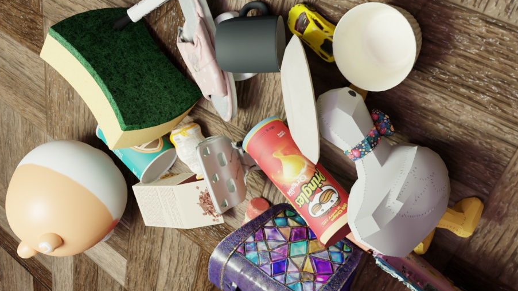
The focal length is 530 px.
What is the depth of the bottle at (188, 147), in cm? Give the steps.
Edges: (178, 125), (202, 177)
True size parallel to the image plane ≈ 11.2 cm
Size in pixels = sqrt((202 - 178)^2 + (177 - 125)^2) = 57 px
Distance = focal length * true size / size in pixels = 530 * 11.2 / 57 = 104.1 cm
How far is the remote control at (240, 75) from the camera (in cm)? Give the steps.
Edges: (224, 12), (244, 80)
True size parallel to the image plane ≈ 11.8 cm
Size in pixels = sqrt((244 - 224)^2 + (80 - 12)^2) = 71 px
Distance = focal length * true size / size in pixels = 530 * 11.8 / 71 = 88.1 cm
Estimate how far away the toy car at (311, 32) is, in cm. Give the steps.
Edges: (287, 18), (334, 59)
True size parallel to the image plane ≈ 9.2 cm
Size in pixels = sqrt((334 - 287)^2 + (59 - 18)^2) = 62 px
Distance = focal length * true size / size in pixels = 530 * 9.2 / 62 = 78.6 cm
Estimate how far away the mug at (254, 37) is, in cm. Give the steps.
Edges: (252, 1), (252, 73)
True size parallel to the image plane ≈ 11.2 cm
Size in pixels = 73 - 1 = 72 px
Distance = focal length * true size / size in pixels = 530 * 11.2 / 72 = 82.4 cm
